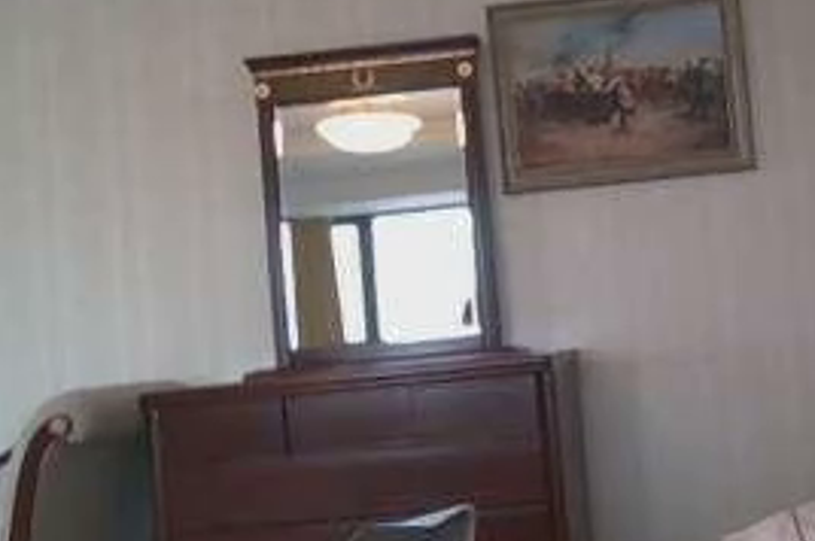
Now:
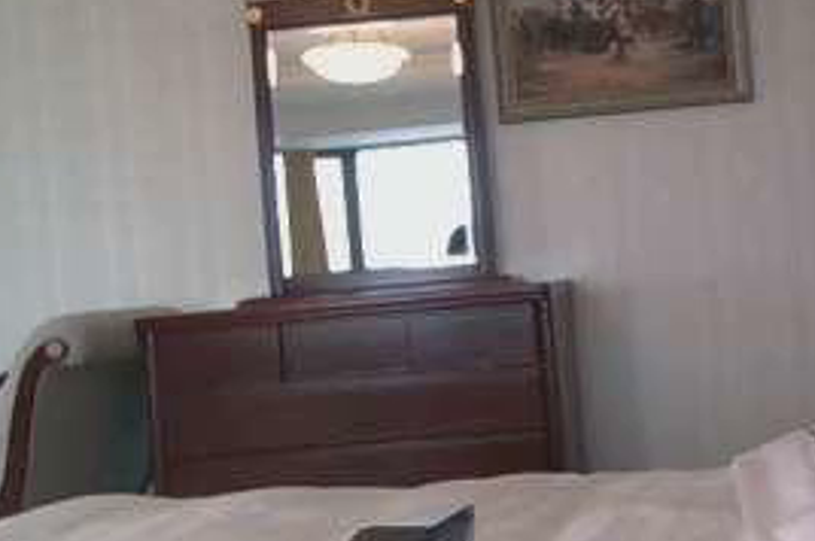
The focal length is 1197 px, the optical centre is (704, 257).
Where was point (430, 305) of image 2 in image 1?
[432, 377]
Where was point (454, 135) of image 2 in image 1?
[463, 204]
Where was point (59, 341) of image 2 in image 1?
[63, 418]
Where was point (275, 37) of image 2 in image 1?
[282, 112]
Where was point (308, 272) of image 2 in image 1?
[314, 344]
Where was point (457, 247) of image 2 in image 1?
[467, 317]
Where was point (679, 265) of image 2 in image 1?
[683, 335]
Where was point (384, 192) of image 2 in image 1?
[389, 265]
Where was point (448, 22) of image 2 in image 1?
[452, 95]
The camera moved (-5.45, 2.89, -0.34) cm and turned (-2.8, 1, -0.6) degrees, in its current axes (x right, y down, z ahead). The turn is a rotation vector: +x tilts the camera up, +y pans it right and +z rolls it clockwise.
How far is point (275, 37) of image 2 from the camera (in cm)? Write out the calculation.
In image 1: (282, 112)
Lens distortion: small
With the camera's turn undone = (282, 112) rotated by (2.8, -1, 0.6) degrees = (257, 47)
Parallax in x = 257 - 275 = -18 px
Pixels from centre = 257 - 704 = -447 px
Depth = (focal length * move right - pixels from centre * move ahead) / parallax = (1197 * (-5.45) - (-447) * (-0.34)) / (-18) = (-6523.65 - 151.98) / (-18) = -6675.63 / (-18) = 370.9 cm
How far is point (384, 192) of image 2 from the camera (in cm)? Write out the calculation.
In image 1: (389, 265)
Lens distortion: small
With the camera's turn undone = (389, 265) rotated by (2.8, -1, 0.6) degrees = (366, 203)
Parallax in x = 366 - 384 = -18 px
Pixels from centre = 366 - 704 = -338 px
Depth = (focal length * move right - pixels from centre * move ahead) / parallax = (1197 * (-5.45) - (-338) * (-0.34)) / (-18) = (-6523.65 - 114.92) / (-18) = -6638.57 / (-18) = 368.8 cm
